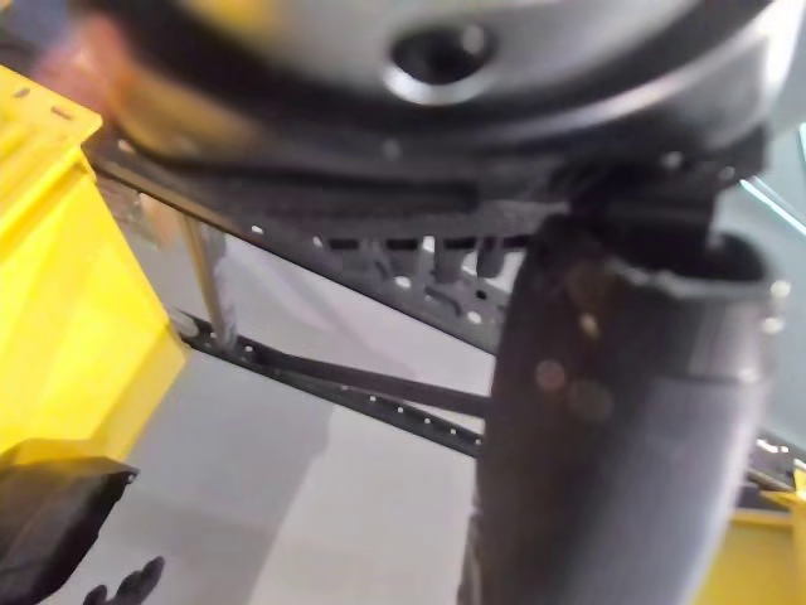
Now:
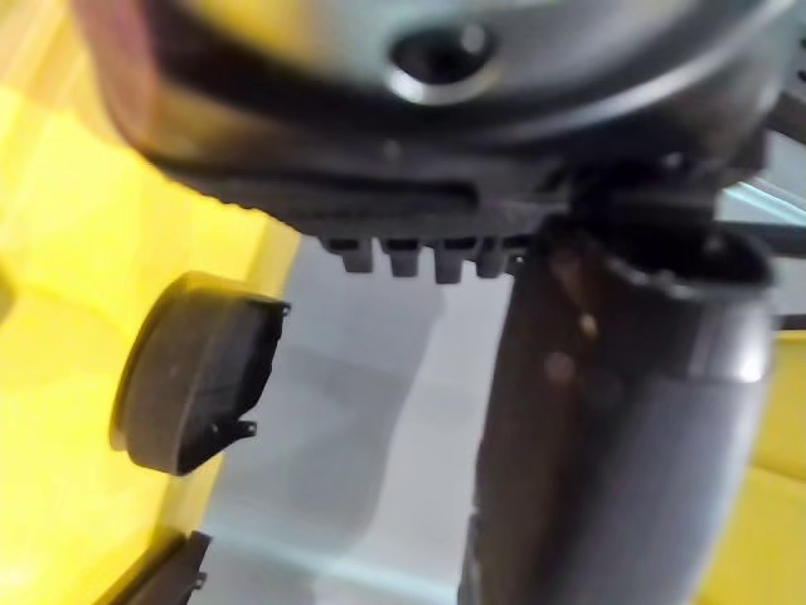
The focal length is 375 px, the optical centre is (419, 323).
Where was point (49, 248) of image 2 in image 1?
out of view
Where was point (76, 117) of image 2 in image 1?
out of view
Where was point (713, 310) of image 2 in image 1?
on the gripper
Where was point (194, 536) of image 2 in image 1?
out of view
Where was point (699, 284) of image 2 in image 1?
on the gripper
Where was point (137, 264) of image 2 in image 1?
out of view
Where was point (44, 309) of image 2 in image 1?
out of view
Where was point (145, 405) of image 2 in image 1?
out of view
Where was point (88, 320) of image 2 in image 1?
out of view
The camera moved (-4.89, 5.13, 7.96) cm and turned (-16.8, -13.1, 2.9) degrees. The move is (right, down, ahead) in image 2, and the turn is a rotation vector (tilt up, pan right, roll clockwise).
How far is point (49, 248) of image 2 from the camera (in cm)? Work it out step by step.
Match in image 1: out of view, so can't triangulate
Depth by eye ~ 14.3 cm
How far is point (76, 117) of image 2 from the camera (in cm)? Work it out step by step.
Match in image 1: out of view, so can't triangulate
Depth by eye ~ 13.6 cm
